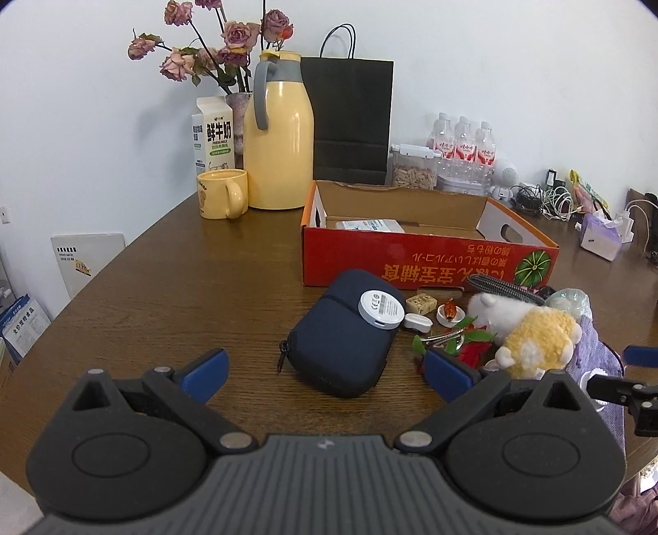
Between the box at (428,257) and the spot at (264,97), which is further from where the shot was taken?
spot at (264,97)
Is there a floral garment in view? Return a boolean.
False
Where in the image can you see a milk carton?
(213,132)
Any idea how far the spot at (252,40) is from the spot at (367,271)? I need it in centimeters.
52.5
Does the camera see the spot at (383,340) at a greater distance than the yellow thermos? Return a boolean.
False
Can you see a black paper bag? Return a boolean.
True
